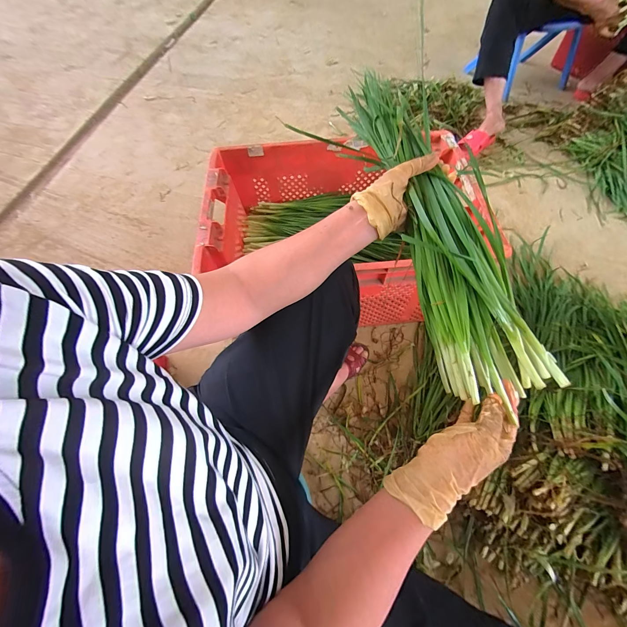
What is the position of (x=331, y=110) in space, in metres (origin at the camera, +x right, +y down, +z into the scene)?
(0.085, -0.966, 1.348)

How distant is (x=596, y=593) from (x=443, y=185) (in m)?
0.784

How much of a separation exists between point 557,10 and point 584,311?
46.85 inches

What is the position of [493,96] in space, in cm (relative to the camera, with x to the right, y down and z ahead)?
(68.5, -82.6, 108.0)

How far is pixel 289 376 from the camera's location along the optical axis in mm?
391

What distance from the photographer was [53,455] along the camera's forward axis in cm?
16.3

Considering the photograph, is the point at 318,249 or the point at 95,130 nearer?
the point at 318,249

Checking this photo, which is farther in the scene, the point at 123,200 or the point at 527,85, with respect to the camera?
the point at 527,85

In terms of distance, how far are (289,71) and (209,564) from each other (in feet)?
6.577

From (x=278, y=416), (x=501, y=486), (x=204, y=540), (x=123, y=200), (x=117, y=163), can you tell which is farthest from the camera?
(x=117, y=163)

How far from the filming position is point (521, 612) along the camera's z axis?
1.697 feet

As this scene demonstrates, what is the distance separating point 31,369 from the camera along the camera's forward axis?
0.168 metres

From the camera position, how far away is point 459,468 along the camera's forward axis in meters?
0.289

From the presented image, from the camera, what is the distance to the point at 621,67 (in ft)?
3.803

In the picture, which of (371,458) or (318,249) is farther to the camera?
(371,458)

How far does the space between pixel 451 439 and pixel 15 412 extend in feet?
1.196

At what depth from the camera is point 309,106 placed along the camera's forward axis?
1.415 m

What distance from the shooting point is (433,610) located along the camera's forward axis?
0.393 meters

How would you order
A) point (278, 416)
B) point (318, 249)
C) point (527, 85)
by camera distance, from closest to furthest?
1. point (318, 249)
2. point (278, 416)
3. point (527, 85)

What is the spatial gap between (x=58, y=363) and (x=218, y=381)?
238 mm

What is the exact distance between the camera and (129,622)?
153mm

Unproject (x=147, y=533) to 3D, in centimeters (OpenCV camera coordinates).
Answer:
(-10.9, 14.4, 18.6)

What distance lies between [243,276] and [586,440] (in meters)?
0.627
